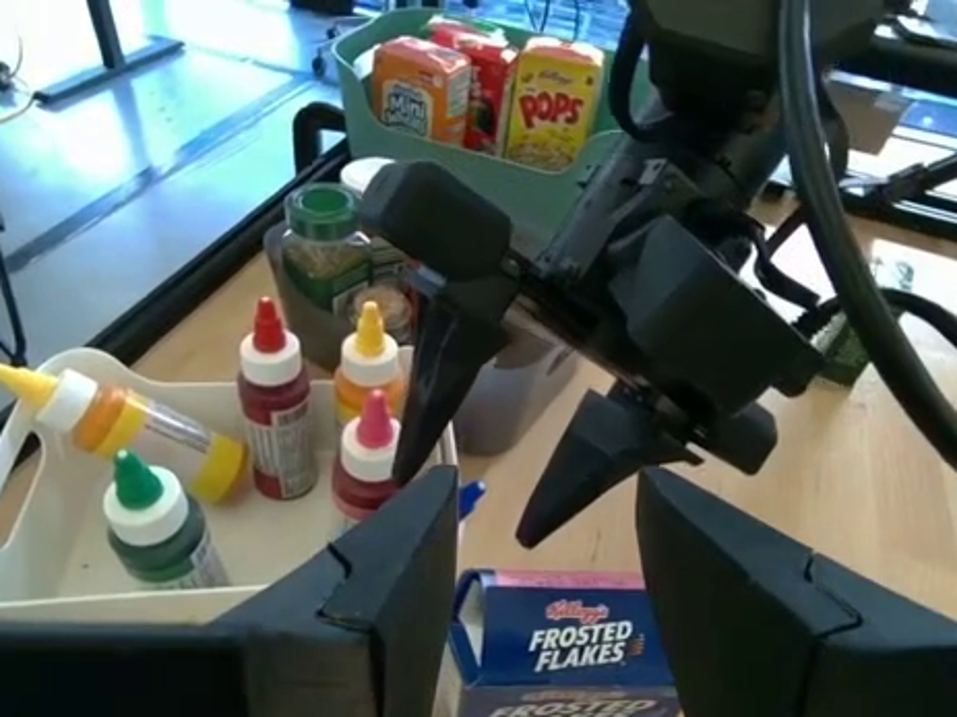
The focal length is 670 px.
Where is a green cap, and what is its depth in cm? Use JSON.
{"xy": [319, 205], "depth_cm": 39.6}
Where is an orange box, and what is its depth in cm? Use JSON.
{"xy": [420, 71], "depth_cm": 53.8}
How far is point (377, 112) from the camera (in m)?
0.575
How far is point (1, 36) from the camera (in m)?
2.749
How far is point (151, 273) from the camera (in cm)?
180.4
